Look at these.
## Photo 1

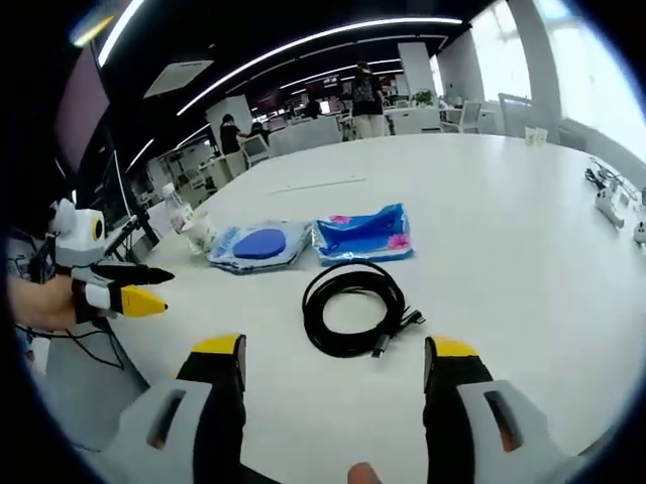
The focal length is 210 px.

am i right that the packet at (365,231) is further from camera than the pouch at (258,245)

No

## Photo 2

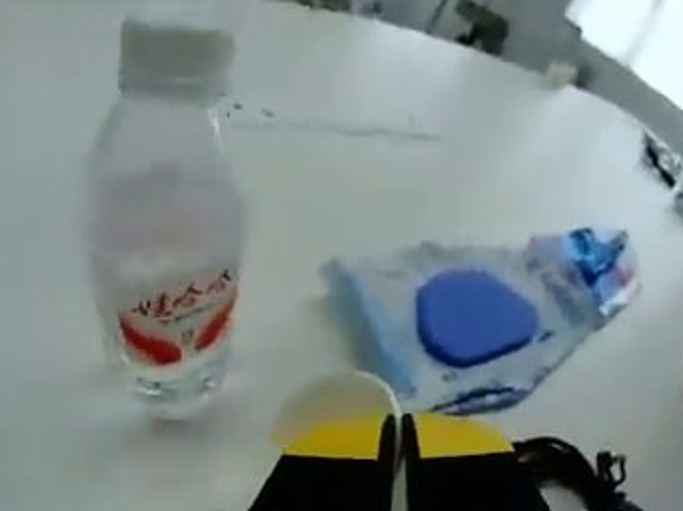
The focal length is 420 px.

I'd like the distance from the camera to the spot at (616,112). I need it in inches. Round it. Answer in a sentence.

From the viewpoint of this photo, the spot at (616,112) is 53 in away.

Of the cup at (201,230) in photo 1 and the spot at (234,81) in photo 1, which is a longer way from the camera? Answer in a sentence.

Of the cup at (201,230) in photo 1 and the spot at (234,81) in photo 1, the one farther from the camera is the spot at (234,81) in photo 1.

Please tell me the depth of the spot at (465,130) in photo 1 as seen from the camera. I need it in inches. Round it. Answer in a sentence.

From where the picture was taken, the spot at (465,130) in photo 1 is about 79 in away.

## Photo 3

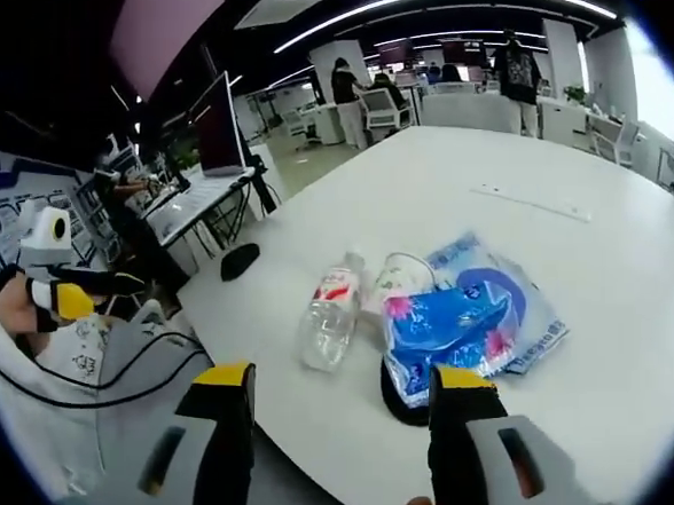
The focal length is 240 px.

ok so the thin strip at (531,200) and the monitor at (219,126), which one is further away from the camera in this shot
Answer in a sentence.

Of the pair the thin strip at (531,200) and the monitor at (219,126), the one farther out is the monitor.

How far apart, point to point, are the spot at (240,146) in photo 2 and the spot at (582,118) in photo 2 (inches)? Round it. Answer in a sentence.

Measured point to point, the spot at (240,146) in photo 2 and the spot at (582,118) in photo 2 are 39 in apart.

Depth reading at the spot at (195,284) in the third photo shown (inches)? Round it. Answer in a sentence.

The scene depth at the spot at (195,284) in the third photo shown is 19 in.

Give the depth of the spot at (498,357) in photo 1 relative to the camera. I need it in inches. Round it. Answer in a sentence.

Relative to the camera, the spot at (498,357) in photo 1 sits at a depth of 5 in.

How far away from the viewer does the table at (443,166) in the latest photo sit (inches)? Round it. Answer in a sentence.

The depth of the table at (443,166) in the latest photo is 23 in.

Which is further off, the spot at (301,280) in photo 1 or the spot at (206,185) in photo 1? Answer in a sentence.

Between the spot at (301,280) in photo 1 and the spot at (206,185) in photo 1, the one lying at greater depth is the spot at (206,185) in photo 1.

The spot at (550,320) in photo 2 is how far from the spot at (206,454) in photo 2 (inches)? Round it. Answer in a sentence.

As the crow flies, the spot at (206,454) in photo 2 to the spot at (550,320) in photo 2 is 11 in.

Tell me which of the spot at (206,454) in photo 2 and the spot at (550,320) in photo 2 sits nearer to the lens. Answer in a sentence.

Measured from the camera, the closer of the spot at (206,454) in photo 2 and the spot at (550,320) in photo 2 is the spot at (206,454) in photo 2.

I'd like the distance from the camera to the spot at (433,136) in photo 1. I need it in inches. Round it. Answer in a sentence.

The distance between the lens and the spot at (433,136) in photo 1 is 31 in.

